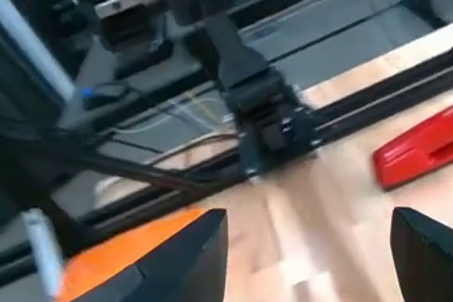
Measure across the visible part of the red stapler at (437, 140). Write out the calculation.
True span ≈ 5.9 cm
Edges: (428, 119), (448, 162)
Span in pixels = √((448 - 428)² + (162 - 119)²) = 47 px
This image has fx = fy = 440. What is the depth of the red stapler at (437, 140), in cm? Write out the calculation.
Depth = focal length × true span / span in pixels = 440 × 5.9 / 47 = 55.2 cm
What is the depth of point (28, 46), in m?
3.144
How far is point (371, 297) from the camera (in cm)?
44.2
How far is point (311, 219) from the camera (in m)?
0.555
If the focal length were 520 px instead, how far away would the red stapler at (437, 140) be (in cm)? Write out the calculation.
Depth = focal length × true span / span in pixels = 520 × 5.9 / 47 = 65.3 cm
